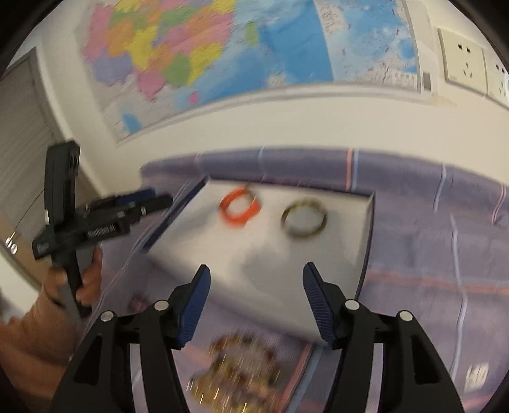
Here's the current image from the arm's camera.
Prompt: Reading across the image the way English is read, which one comes earlier, the orange watch or the map?
Response: the map

Prompt: Imagine arms parked at each side of the frame. Which arm, left or right, would need to stretch more to reach the map?
Response: right

Prompt: Treating the picture as a map oriented with south at the top, which is further south: the map or the orange watch?
Response: the map

